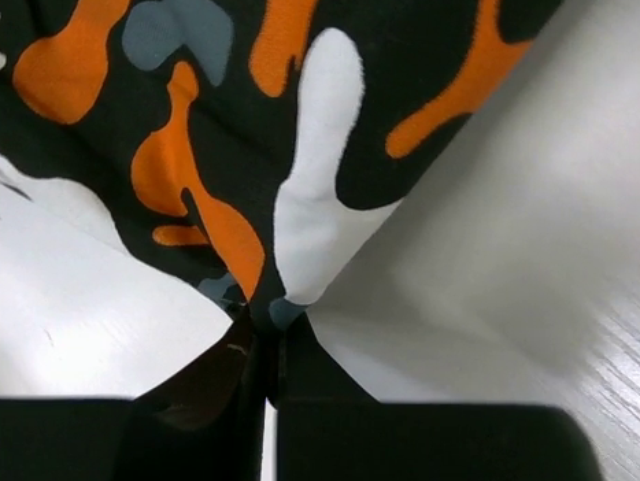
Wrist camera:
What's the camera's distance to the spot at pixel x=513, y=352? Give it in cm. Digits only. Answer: 12.6
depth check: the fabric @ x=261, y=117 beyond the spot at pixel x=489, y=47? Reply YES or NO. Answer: YES
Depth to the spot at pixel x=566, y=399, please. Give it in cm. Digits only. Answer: 12.5
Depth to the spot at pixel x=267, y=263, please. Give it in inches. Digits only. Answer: 4.8
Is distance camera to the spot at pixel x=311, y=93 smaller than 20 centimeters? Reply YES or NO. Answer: YES
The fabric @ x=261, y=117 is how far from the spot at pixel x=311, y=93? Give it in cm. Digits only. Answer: 1.9
